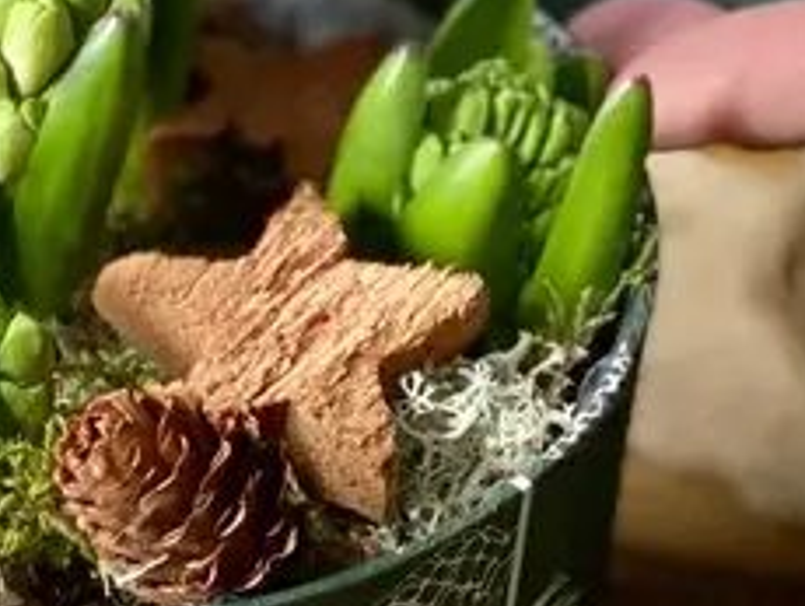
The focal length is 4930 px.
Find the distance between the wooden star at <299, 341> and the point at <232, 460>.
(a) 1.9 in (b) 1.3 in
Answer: (b)
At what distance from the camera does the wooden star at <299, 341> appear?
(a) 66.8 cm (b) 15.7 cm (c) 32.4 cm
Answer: (a)
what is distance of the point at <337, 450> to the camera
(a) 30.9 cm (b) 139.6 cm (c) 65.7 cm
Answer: (c)
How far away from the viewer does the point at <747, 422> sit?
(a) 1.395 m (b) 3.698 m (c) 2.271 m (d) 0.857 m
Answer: (d)
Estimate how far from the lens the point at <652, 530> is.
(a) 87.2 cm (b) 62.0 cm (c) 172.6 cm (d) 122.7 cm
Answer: (a)
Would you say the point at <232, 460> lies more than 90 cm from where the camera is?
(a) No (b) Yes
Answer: (a)
